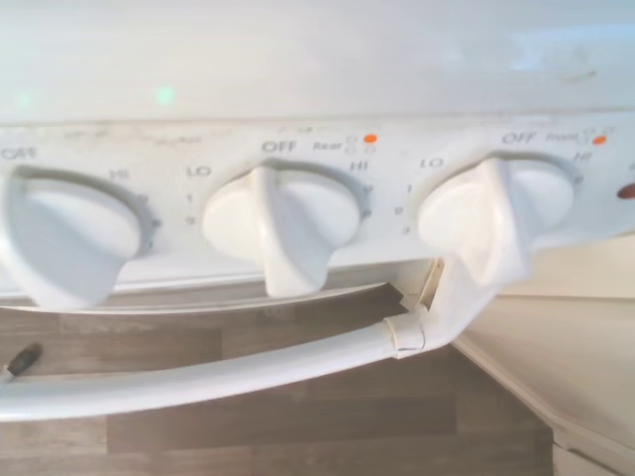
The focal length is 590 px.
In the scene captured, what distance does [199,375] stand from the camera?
273 millimetres

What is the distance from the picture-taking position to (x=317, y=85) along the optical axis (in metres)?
0.150

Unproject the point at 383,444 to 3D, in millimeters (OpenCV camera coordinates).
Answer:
(100, 355, 1041)

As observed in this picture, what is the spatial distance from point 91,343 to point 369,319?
1.567ft

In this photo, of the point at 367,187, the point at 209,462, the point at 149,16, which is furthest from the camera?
the point at 209,462

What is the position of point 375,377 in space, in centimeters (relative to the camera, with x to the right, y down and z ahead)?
(8.8, 24.0, 105.0)

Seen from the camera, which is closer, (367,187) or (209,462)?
(367,187)

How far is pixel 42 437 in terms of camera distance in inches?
39.19

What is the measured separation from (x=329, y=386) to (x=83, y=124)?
36.81 inches

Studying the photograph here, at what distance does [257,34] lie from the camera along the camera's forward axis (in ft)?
0.456

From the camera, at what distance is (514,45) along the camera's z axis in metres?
0.149

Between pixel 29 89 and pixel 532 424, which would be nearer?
pixel 29 89

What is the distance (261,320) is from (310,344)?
768 mm

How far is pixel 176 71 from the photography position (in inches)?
5.61

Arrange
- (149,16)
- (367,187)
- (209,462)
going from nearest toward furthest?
(149,16) < (367,187) < (209,462)

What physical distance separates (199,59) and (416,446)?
1.008m

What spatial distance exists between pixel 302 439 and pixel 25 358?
48.1 centimetres

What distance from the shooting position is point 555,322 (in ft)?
1.618

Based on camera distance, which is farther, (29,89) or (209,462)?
(209,462)

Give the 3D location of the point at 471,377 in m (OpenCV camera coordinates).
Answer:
(0.260, 0.243, 1.065)

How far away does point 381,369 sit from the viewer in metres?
1.052

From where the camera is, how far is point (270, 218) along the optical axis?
16.4 cm

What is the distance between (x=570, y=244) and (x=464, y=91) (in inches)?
4.15
